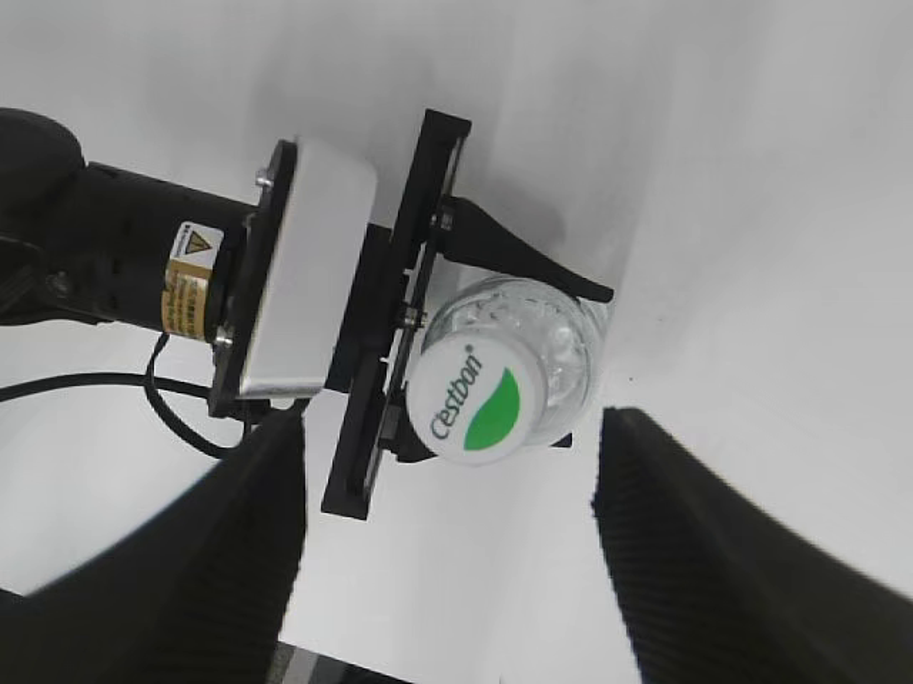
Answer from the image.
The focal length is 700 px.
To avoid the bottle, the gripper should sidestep left.
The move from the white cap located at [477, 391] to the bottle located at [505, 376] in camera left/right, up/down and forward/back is 6 mm to the right, 3 mm up and 1 mm back.
